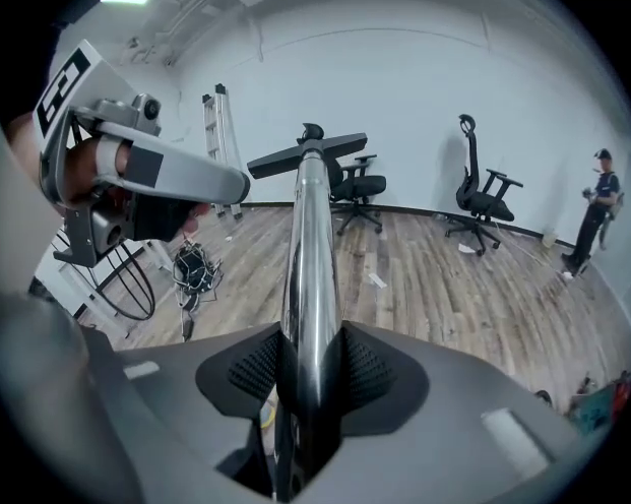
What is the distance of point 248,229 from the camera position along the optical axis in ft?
6.097

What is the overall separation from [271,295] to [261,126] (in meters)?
2.106

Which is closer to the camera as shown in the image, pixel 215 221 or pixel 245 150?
pixel 245 150

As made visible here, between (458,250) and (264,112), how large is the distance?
8.961ft

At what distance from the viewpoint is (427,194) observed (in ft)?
5.179

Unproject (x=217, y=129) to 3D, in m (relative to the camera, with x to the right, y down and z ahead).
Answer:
(-1.365, -1.701, 1.578)

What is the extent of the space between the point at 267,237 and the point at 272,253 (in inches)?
13.14

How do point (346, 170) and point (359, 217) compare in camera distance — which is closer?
point (346, 170)

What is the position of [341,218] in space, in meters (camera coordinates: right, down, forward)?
(0.316, -0.395, 1.796)

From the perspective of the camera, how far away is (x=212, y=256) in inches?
57.10

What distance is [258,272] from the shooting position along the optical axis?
1208 mm

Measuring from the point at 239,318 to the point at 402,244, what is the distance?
1.460m

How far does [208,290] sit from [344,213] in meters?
1.652

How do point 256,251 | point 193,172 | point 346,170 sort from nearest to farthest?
point 193,172 → point 346,170 → point 256,251

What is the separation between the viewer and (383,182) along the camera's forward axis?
53.81 inches

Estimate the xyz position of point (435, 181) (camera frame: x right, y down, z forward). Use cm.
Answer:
(142.4, -83.2, 145.2)

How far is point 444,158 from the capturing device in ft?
4.116

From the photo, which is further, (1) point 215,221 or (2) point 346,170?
(1) point 215,221

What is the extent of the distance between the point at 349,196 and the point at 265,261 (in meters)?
0.961

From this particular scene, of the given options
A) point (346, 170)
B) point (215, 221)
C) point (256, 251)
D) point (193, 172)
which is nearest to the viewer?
point (193, 172)

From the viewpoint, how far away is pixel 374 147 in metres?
1.473

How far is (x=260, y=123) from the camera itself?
1618mm

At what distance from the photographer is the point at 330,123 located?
56.72 inches
